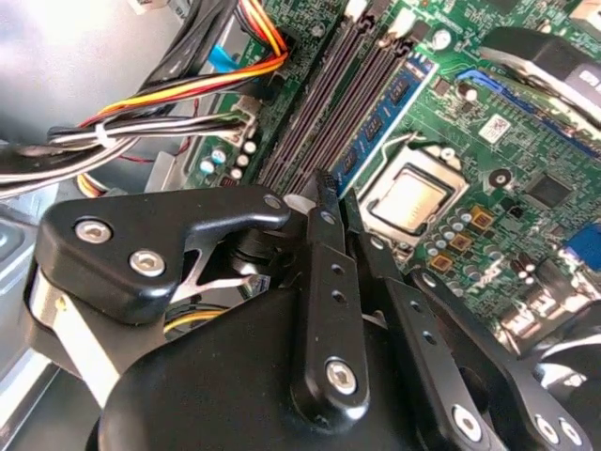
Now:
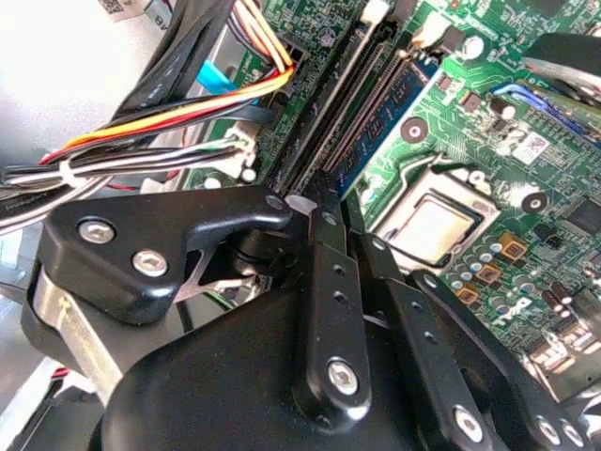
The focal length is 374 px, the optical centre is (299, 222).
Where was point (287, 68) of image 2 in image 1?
[283, 52]
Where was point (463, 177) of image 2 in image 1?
[436, 153]
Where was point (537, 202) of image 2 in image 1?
[502, 177]
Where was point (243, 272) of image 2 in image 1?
moved
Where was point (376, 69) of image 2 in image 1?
[359, 56]
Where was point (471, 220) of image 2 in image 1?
[444, 192]
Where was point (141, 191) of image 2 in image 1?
[153, 166]
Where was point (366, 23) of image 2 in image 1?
[349, 16]
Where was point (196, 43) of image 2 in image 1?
[209, 30]
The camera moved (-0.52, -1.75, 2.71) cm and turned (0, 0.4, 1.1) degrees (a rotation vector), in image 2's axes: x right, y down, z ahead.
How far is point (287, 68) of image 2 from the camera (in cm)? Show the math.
Same point in image 1: (283, 52)
Lens distortion: small
With the camera's turn undone = (283, 52) rotated by (0, -0.4, -1.1) degrees = (277, 52)
Disparity in y = 52 - 68 = -16 px
Pixels from centre = 52 - 222 = -170 px
Depth = (focal length * move down - pixels from centre * move ahead) / disparity = (374 * (-1.75) - (-170) * 2.71) / (-16) = (-654.5 - (-460.7)) / (-16) = -193.8 / (-16) = 12.1 cm
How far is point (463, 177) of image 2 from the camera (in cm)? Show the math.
Same point in image 1: (436, 153)
Lens distortion: small
With the camera's turn undone = (436, 153) rotated by (0, -0.4, -1.1) degrees = (432, 151)
Disparity in x = 432 - 463 = -31 px
Pixels from centre = 432 - 299 = 133 px
Depth = (focal length * move right - pixels from centre * move ahead) / disparity = (374 * (-0.52) - 133 * 2.71) / (-31) = (-194.48 - 360.43) / (-31) = -554.91 / (-31) = 17.9 cm
